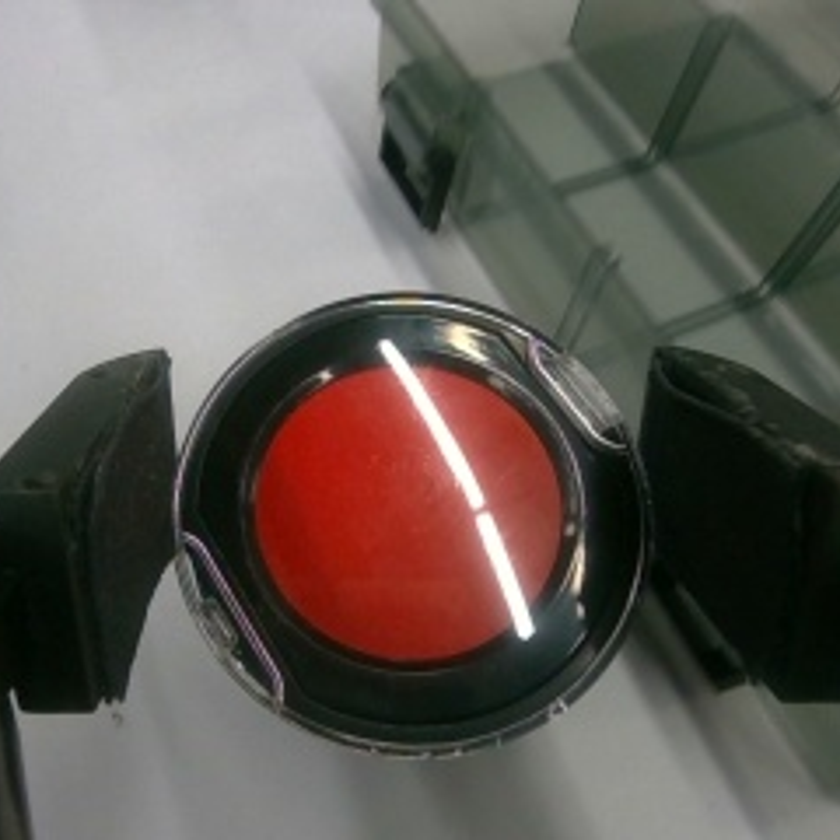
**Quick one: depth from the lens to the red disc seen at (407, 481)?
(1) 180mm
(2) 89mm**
(2) 89mm

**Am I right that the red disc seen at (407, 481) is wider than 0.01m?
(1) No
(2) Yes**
(2) Yes

